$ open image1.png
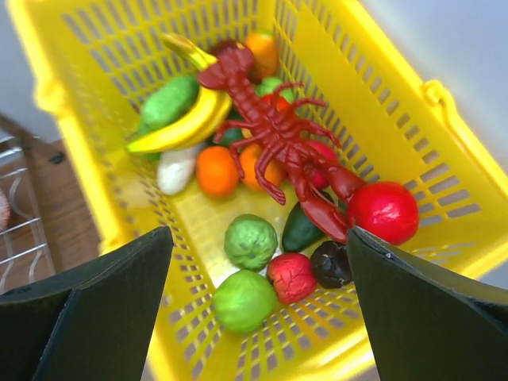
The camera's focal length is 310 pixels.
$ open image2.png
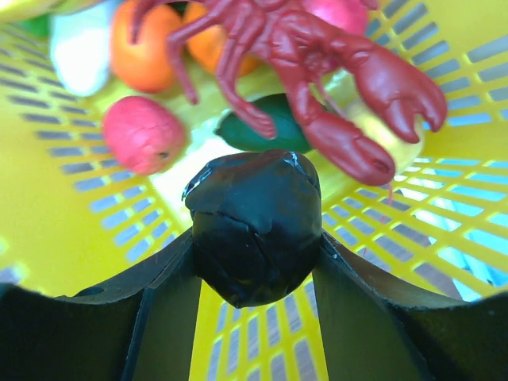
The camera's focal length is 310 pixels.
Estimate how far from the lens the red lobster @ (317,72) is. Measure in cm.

23.2

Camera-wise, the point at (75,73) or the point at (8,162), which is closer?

point at (8,162)

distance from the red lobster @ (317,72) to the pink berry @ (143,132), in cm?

15.0

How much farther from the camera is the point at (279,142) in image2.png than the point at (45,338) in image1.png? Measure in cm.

19.0

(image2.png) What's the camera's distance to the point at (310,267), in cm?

11.9

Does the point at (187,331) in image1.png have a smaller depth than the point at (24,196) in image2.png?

no

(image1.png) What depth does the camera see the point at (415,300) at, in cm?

8.2

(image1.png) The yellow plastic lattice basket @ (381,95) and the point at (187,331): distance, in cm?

30.6

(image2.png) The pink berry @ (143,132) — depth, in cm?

26.2

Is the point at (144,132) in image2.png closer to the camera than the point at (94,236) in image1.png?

yes

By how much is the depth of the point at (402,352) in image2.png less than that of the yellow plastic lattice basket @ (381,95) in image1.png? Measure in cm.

27.7

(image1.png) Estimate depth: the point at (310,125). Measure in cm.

42.5

